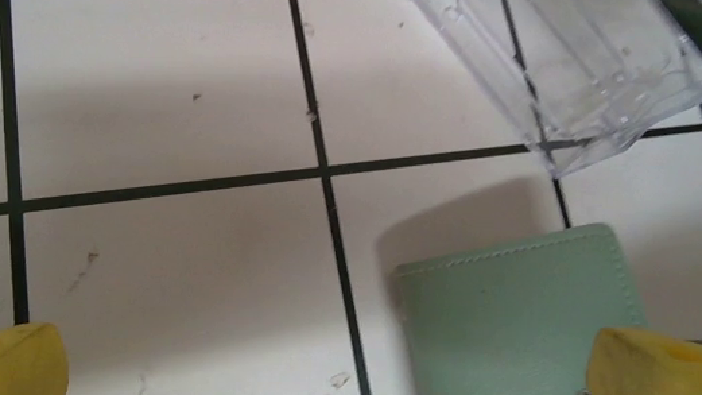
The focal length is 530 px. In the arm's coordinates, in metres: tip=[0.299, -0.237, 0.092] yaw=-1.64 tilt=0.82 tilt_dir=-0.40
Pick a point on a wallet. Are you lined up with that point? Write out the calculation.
Wallet: pixel (503, 322)
Going straight down, the gripper lands at: (240, 340)
Error right in the image ≈ 0.076 m
Error up in the image ≈ 0.005 m
Image right, in the arm's axes = (cos(yaw), sin(yaw)) = (cos(-1.64), sin(-1.64)) = (-0.069, -0.998)
Image up, in the arm's axes = (-sin(yaw), cos(yaw)) = (0.998, -0.069)
Move = error right · image right + error up · image up = 0.076 · (-0.069, -0.998) + 0.005 · (0.998, -0.069) = (0.000, -0.076) m
Goal = tip + move = (0.299, -0.237) + (0.000, -0.076) = (0.299, -0.313) m
Distance to move = √(0.000² + (-0.076)²) = 0.076 m
Lined up (within 0.02 m)? 0.076 ≥ 0.02, so no
